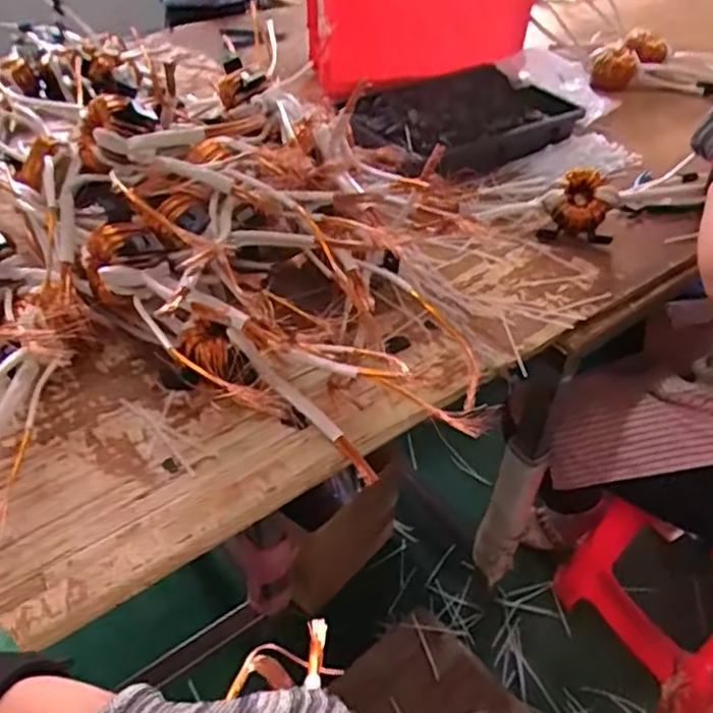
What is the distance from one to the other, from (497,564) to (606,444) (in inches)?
13.92

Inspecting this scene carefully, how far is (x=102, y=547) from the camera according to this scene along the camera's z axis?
594 millimetres

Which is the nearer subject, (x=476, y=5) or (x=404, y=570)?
(x=476, y=5)

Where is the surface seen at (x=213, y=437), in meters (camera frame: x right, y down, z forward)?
(-0.146, 0.082, 0.688)

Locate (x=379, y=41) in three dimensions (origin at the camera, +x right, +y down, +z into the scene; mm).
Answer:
(41, -566, 1212)

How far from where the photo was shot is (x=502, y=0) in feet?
4.04

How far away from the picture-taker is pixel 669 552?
1322 millimetres

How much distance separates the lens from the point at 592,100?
1224mm

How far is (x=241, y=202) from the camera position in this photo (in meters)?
0.79

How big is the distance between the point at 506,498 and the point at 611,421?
0.721 feet

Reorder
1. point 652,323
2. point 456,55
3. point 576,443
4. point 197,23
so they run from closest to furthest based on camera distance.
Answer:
1. point 576,443
2. point 652,323
3. point 456,55
4. point 197,23

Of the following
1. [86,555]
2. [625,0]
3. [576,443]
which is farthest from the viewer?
[625,0]

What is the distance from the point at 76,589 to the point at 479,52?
1174 mm

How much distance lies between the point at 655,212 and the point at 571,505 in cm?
52.1

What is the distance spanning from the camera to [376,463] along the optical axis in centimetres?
122.9

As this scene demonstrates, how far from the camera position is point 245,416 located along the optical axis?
0.71 metres

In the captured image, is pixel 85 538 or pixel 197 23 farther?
pixel 197 23

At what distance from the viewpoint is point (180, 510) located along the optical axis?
0.62 m

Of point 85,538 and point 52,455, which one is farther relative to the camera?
point 52,455

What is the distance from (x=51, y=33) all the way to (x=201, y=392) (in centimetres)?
118.7

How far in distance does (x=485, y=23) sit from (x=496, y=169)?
0.34 m

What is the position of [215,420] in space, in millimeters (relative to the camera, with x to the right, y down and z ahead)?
(-149, 67, 715)

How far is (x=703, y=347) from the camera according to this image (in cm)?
106.5
